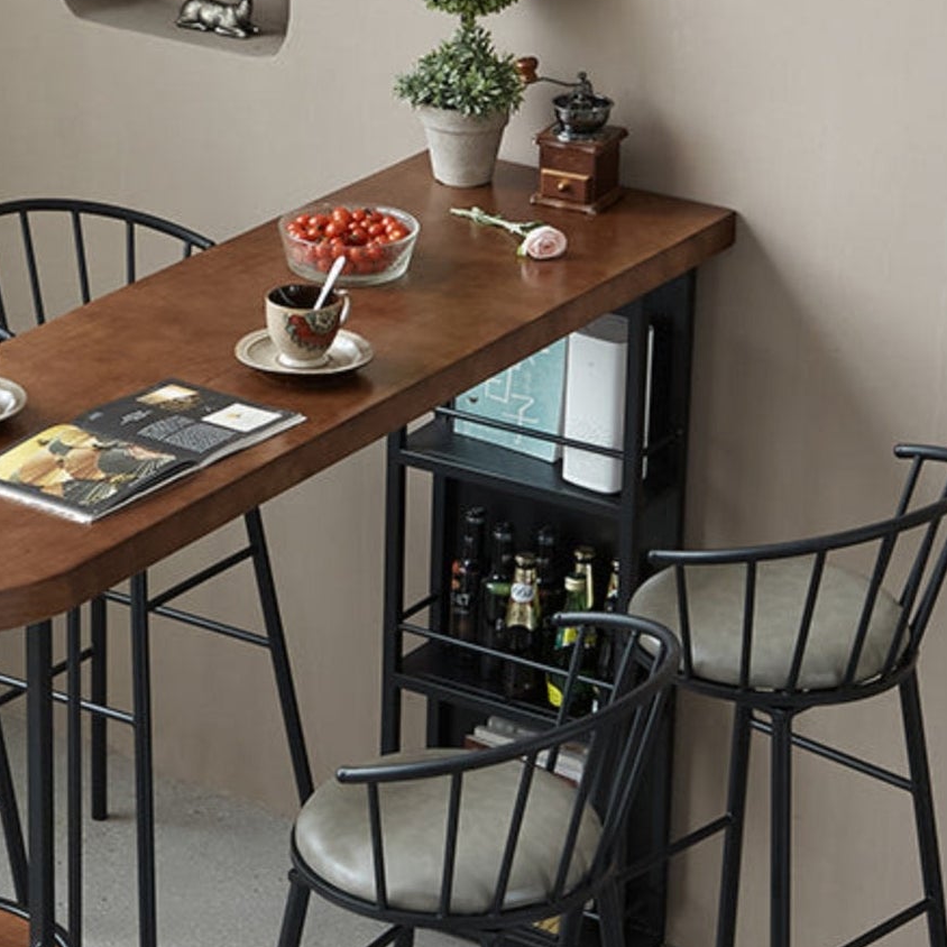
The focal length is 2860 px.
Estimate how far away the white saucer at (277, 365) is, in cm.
329.1
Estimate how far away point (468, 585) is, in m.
4.016
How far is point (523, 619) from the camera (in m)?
3.975
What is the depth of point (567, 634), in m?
3.941
